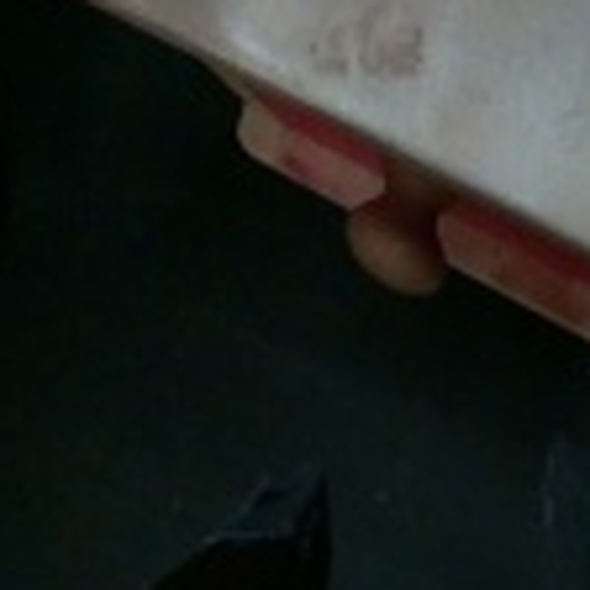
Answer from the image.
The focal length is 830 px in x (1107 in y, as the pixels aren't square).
> Point x=518, y=424 nearer to the lens than point x=144, y=107? Reply YES or NO.
YES
> Depth-wise, point x=28, y=39 or point x=250, y=550: which comes first?
Point x=250, y=550
> At what distance from the camera does point x=308, y=23 appear? No need to be exact.
Around 14 centimeters
